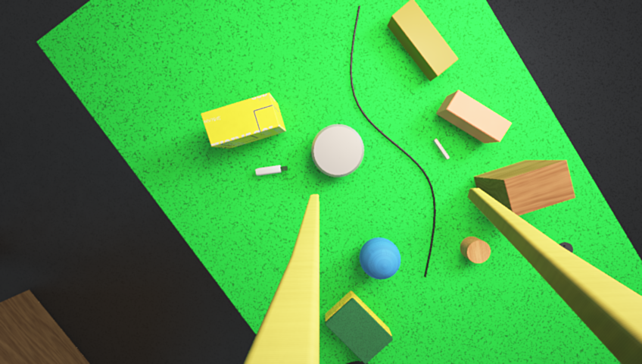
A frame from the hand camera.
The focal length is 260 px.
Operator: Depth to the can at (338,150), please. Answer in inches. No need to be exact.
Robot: 16 inches.
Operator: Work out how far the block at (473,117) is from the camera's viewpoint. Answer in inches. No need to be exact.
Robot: 16 inches.
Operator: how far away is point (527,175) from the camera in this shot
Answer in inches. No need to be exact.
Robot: 15 inches.
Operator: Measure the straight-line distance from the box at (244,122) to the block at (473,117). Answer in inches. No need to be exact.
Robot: 14 inches.
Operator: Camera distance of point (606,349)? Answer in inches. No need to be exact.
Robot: 19 inches.
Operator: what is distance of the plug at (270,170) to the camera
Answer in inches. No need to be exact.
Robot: 17 inches.
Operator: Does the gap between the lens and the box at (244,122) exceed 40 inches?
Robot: No.
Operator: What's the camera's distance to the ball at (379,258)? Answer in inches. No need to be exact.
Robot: 16 inches.
